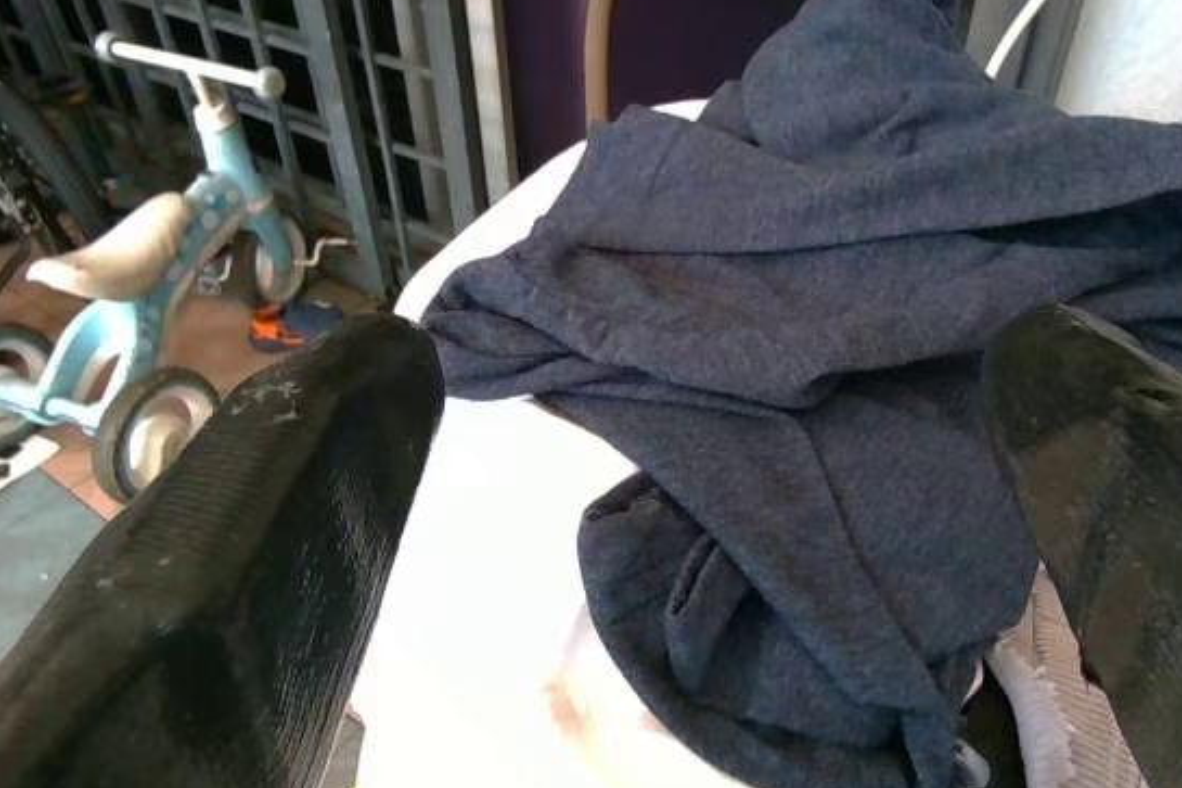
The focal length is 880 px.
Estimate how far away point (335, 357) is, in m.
0.082
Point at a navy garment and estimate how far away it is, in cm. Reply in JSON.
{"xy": [764, 291], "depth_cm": 21.0}
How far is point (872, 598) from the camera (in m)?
0.180
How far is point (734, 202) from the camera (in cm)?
22.9
